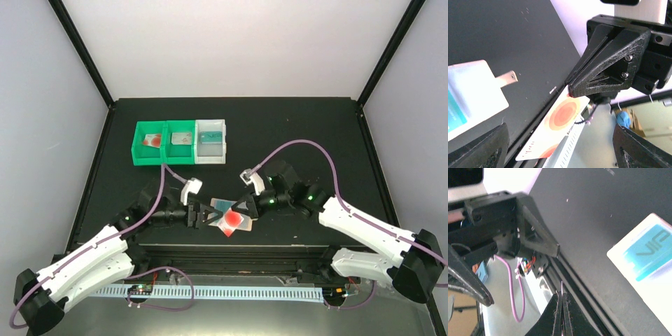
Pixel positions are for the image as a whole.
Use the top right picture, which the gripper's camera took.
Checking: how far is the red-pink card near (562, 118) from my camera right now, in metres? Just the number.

0.14

